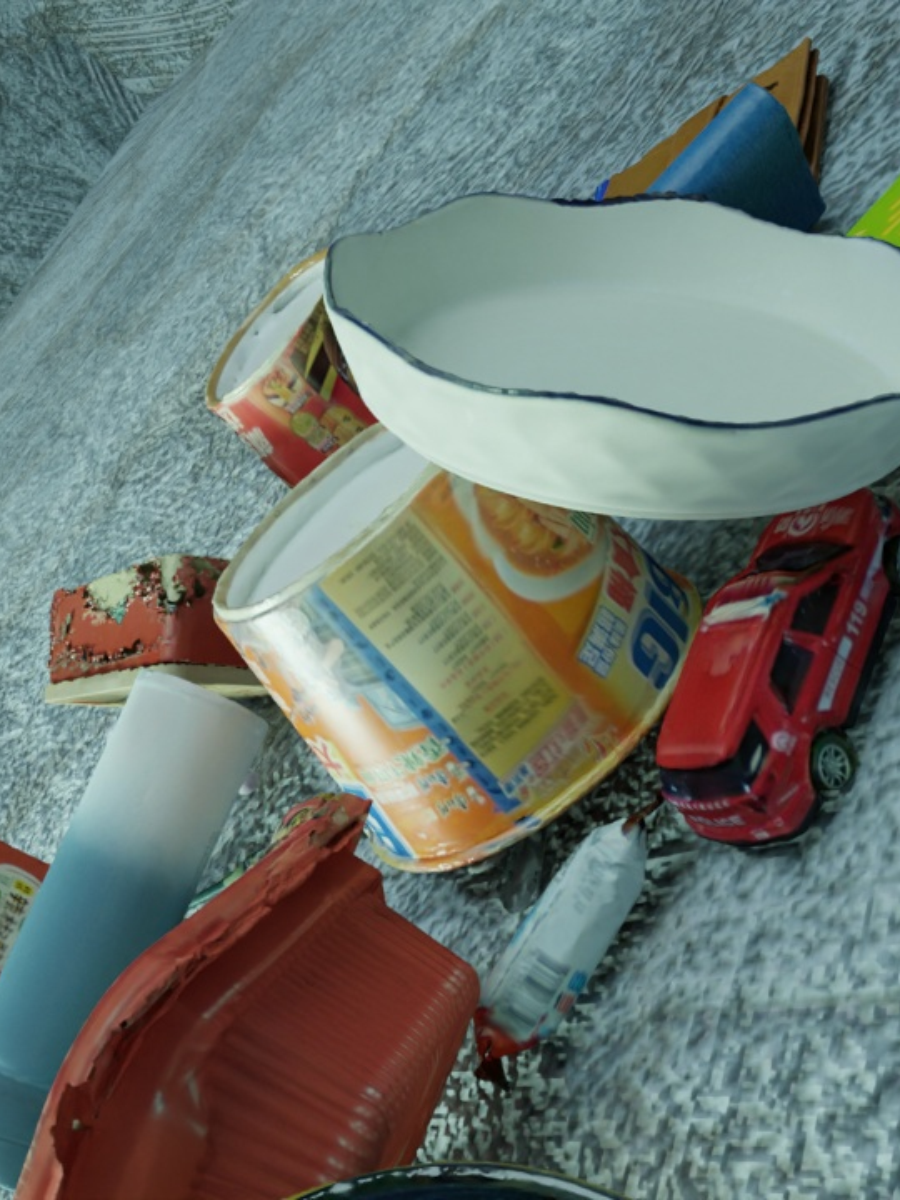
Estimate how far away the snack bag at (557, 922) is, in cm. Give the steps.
Edge pixels: (659, 792), (477, 1075)
Actual span ~ 10.3 cm
Apparent span = sqrt((659 - 477)**2 + (1075 - 792)**2) = 336 px
Focal length ~ 1530 px
Depth = focal length * actual span / apparent span = 1530 * 10.3 / 336 = 46.9 cm
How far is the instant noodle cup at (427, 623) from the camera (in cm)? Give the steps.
Edge pixels: (316, 468), (594, 787)
Actual span ~ 15.0 cm
Apparent span = sqrt((594 - 316)**2 + (787 - 468)**2) = 423 px
Depth = focal length * actual span / apparent span = 1530 * 15.0 / 423 = 54.3 cm
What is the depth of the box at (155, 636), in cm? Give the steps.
Edge pixels: (44, 691), (266, 691)
Actual span ~ 11.5 cm
Apparent span = 266 - 44 = 222 px
Depth = focal length * actual span / apparent span = 1530 * 11.5 / 222 = 79.3 cm
